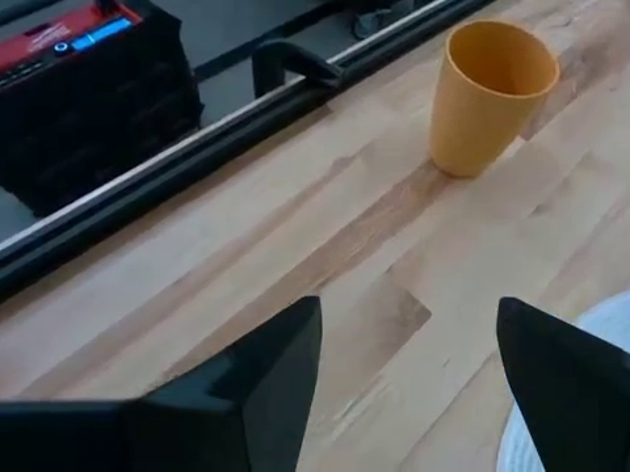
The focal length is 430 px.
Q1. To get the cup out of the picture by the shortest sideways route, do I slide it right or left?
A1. Right.

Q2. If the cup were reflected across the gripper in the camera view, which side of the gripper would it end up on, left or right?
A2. Left.

